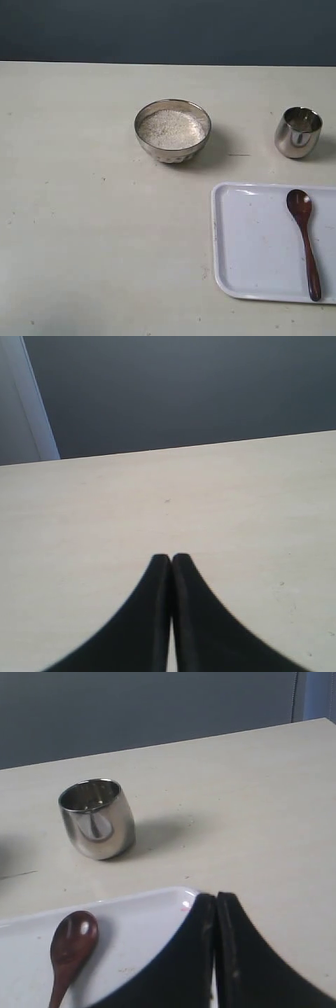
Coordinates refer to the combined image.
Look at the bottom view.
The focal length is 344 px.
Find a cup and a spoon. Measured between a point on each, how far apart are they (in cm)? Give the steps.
Cup: pixel (98, 817), depth ≈ 35.9 cm
Spoon: pixel (70, 945), depth ≈ 29.4 cm
Offset across the image ≈ 11.0 cm
Depth offset = 35.9 - 29.4 = 6.5 cm
Straight-line distance = √(offset across the image² + depth offset²) = √(11.0² + 6.5²) = 12.8 cm
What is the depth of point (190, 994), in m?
0.062
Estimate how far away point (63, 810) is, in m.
0.360
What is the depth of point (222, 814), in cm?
44.3
